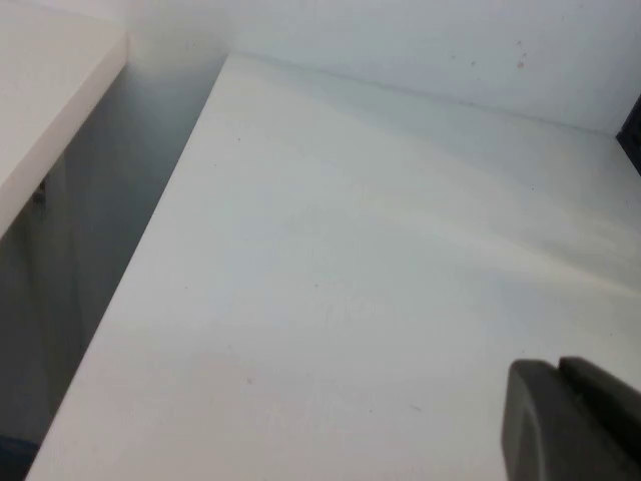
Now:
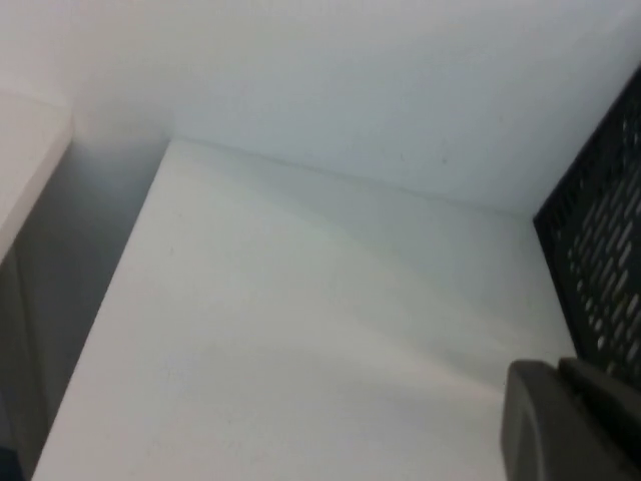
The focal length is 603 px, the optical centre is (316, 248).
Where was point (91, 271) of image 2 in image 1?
[141, 221]
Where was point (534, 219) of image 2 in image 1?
[618, 136]
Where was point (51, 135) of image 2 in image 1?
[107, 46]
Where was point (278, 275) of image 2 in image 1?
[353, 168]
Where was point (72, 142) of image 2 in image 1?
[126, 66]
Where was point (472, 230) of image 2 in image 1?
[553, 144]
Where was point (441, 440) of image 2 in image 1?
[555, 317]
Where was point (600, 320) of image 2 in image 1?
out of view
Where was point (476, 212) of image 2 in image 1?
[554, 130]
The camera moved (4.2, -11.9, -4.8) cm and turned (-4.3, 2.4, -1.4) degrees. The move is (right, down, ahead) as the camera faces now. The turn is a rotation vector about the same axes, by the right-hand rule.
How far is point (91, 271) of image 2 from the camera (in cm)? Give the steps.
Same point in image 1: (141, 221)
Lens distortion: small
With the camera's turn undone = (141, 221) rotated by (4.3, -2.4, 1.4) degrees = (113, 170)
Parallax in y = 170 - 271 = -101 px
Pixels from centre = 170 - 248 = -78 px
Depth = (focal length × move down - pixels from centre × move ahead) / parallax = (603 × (-11.9) - (-78) × (-4.8)) / (-101) = (-7175.7 - 374.4) / (-101) = -7550.1 / (-101) = 74.8 cm
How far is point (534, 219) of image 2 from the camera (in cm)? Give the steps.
Same point in image 1: (618, 136)
Lens distortion: small
With the camera's turn undone = (618, 136) rotated by (4.3, -2.4, 1.4) degrees = (595, 98)
Parallax in y = 98 - 219 = -121 px
Pixels from centre = 98 - 248 = -150 px
Depth = (focal length × move down - pixels from centre × move ahead) / parallax = (603 × (-11.9) - (-150) × (-4.8)) / (-121) = (-7175.7 - 720) / (-121) = -7895.7 / (-121) = 65.3 cm
